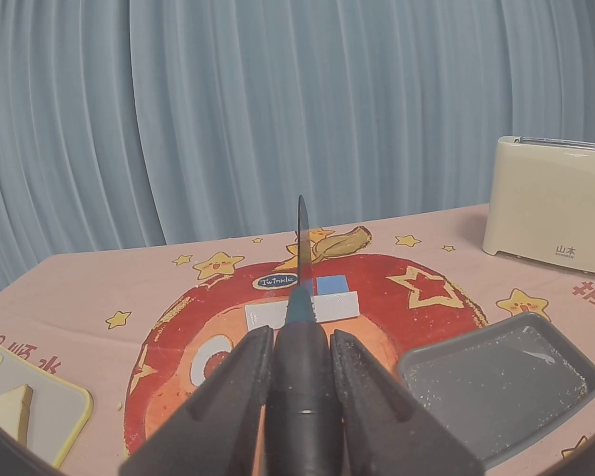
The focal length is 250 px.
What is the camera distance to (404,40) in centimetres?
66.9

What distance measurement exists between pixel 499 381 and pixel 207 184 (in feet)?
3.19

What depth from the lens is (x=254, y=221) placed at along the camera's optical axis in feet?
3.27

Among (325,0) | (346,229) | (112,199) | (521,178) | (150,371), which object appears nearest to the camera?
(150,371)

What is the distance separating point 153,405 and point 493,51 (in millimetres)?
1361

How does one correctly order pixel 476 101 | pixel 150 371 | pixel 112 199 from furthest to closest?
pixel 112 199 > pixel 476 101 > pixel 150 371

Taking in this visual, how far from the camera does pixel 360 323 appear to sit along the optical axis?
9.59 inches

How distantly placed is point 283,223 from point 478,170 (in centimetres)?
86.2

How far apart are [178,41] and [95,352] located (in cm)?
96.0

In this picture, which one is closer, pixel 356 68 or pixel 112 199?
pixel 356 68

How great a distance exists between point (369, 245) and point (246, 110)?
0.69m

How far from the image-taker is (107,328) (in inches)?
10.34

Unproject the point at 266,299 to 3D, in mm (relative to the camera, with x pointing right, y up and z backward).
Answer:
(-37, -76, -300)

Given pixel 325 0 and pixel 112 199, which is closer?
pixel 325 0

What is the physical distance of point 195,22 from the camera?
2.169ft

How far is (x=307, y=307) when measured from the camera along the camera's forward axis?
0.10m

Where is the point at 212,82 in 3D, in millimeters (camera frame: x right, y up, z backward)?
(-327, 581, -794)

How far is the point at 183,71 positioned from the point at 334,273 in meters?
0.88

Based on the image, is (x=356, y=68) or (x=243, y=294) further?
(x=356, y=68)

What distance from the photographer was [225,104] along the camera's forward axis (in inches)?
32.61

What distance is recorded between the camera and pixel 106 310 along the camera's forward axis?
29.6 centimetres

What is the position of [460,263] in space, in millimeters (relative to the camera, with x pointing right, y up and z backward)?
(223, -39, -301)

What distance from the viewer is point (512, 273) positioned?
25.3 centimetres
